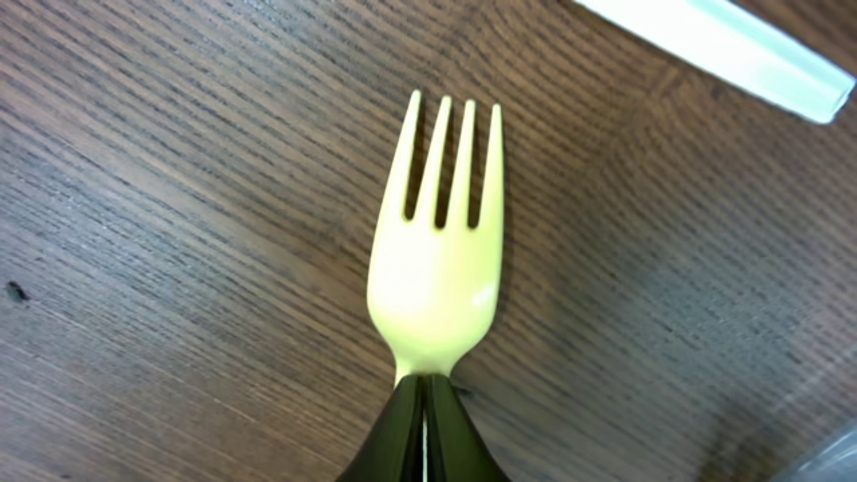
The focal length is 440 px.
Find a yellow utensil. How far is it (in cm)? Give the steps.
Pixel: (433, 289)
Edge pixels: (376, 232), (500, 253)
Size in the image = sqrt((500 - 376)^2 + (253 - 232)^2) = 126 px
True size: about 2.6 cm
Distance from the camera = focal length * true size / size in the image = 440 * 2.6 / 126 = 9.1 cm
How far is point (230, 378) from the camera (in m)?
0.107
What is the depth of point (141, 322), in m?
0.104
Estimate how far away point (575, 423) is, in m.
0.108
